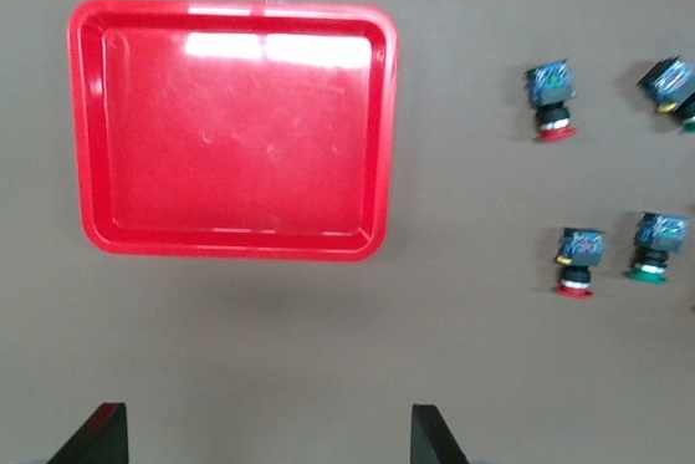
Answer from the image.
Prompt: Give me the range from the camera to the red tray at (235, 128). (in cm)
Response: About 52.3 centimetres.

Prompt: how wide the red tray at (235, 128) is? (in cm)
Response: Maybe 33.1 centimetres.

